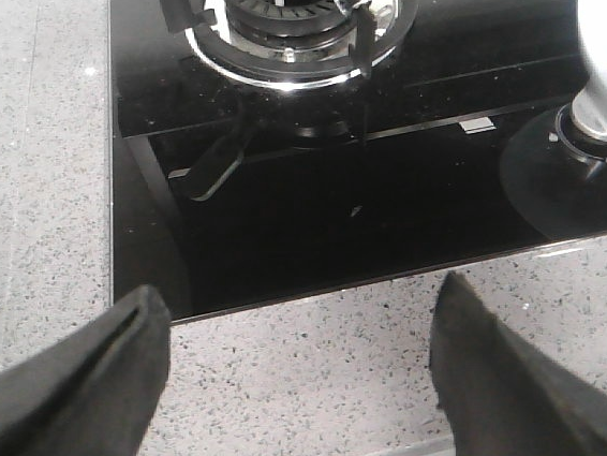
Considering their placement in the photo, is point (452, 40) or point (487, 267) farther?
point (452, 40)

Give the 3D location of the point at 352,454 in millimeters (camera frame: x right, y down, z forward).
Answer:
(23, 106, 252)

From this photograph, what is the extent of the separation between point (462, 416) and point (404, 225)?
0.214 m

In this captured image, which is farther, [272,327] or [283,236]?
[283,236]

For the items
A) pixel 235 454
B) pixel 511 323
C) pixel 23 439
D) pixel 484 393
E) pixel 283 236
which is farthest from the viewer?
pixel 283 236

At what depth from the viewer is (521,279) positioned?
0.292 m

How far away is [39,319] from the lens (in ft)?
0.975

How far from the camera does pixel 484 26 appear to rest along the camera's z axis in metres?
0.393

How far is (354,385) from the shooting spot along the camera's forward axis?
0.268 m

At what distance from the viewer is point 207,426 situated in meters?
0.262

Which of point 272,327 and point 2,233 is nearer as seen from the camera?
point 272,327

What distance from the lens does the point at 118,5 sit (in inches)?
16.93

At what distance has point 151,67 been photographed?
0.391m

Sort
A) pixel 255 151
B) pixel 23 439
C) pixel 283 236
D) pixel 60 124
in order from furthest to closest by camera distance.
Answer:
pixel 60 124 → pixel 255 151 → pixel 283 236 → pixel 23 439

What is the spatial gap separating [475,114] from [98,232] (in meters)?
0.254

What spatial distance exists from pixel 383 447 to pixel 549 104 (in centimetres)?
24.6

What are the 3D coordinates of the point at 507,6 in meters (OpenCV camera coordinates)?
(0.159, -0.172, 0.403)

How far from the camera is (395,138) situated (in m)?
0.343

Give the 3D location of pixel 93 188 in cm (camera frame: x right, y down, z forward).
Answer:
(-13.4, -2.6, 34.0)

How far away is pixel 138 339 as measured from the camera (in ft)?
0.317

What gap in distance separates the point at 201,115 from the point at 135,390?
291 millimetres

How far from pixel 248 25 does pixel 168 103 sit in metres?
0.079
